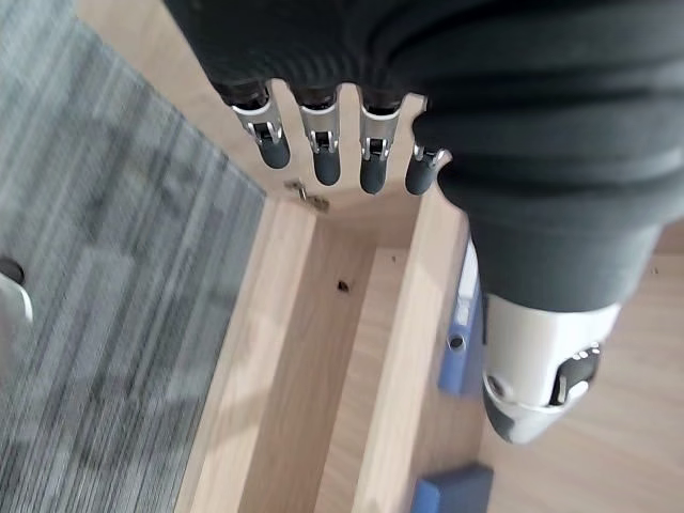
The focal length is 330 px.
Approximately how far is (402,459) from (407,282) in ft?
0.767

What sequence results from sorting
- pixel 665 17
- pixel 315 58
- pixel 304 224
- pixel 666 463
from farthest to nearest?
pixel 304 224 > pixel 666 463 > pixel 315 58 > pixel 665 17

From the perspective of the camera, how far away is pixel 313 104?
0.140m

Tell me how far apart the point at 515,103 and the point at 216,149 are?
2.404ft

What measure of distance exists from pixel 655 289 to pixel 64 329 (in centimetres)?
94.0

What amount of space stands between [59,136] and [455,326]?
26.49 inches

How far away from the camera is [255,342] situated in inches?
27.67

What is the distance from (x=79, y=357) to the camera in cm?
54.8

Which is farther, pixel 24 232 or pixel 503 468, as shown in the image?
pixel 503 468

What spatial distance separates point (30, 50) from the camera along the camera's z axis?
0.480m

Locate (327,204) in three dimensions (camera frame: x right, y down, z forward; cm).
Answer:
(-4.4, -14.2, 68.7)

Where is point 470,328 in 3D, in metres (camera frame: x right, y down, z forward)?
(0.182, 0.082, 0.501)

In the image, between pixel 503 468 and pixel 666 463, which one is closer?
pixel 666 463

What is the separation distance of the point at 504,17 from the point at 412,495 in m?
0.551

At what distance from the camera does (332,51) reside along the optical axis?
0.066 metres

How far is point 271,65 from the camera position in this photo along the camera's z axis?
0.077 m

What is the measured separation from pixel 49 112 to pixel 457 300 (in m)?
0.682

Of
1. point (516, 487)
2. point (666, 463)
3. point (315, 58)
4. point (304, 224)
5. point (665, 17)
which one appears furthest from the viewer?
point (304, 224)

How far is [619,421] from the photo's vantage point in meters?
0.521

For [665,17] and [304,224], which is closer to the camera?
[665,17]

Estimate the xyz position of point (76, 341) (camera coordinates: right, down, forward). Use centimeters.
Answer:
(-44.3, 11.0, 54.4)

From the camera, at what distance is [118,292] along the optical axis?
579mm

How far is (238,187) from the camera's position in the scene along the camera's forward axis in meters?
0.720
